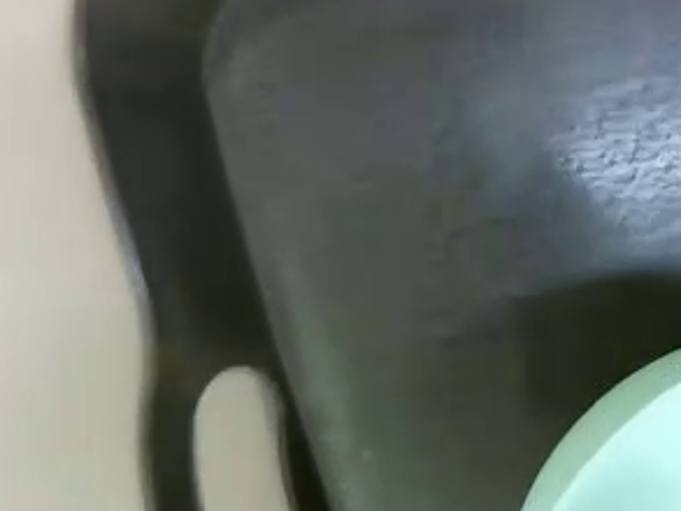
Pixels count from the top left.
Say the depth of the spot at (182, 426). 6.9in
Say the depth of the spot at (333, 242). 7.4in
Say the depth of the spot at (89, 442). 8.3in
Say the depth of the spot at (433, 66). 6.9in
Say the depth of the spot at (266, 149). 7.3in
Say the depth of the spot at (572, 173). 6.9in
